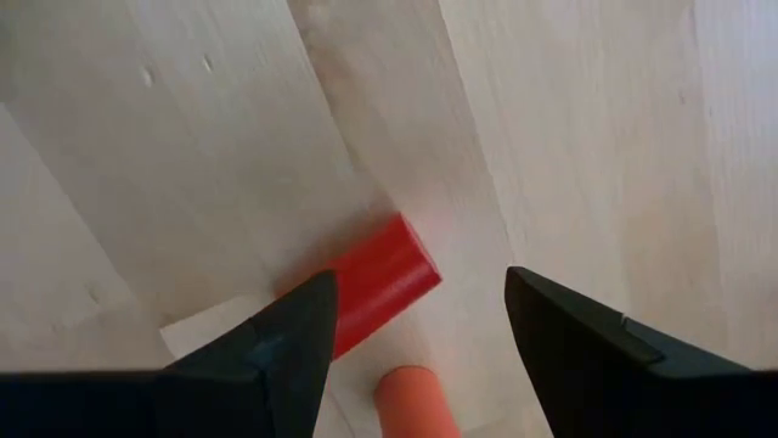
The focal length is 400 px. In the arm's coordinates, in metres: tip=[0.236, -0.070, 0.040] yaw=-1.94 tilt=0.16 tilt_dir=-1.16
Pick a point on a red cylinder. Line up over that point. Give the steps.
Red cylinder: pixel (366, 286)
Going straight down, the gripper lands at: (403, 257)
Error right in the image ≈ -0.013 m
Error up in the image ≈ -0.010 m
Image right, in the arm's axes = (cos(yaw), sin(yaw)) = (cos(-1.94), sin(-1.94)) = (-0.361, -0.933)
Image up, in the arm's axes = (-sin(yaw), cos(yaw)) = (0.933, -0.361)
Move = error right × image right + error up × image up = -0.013 × (-0.361, -0.933) + (-0.010) × (0.933, -0.361) = (-0.005, 0.016) m
Target = tip + move = (0.236, -0.070) + (-0.005, 0.016) = (0.231, -0.054) m
Length of the move = √((-0.005)² + 0.016²) = 0.017 m
Lined up before moving (within 0.02 m)? 0.017 < 0.02, so yes
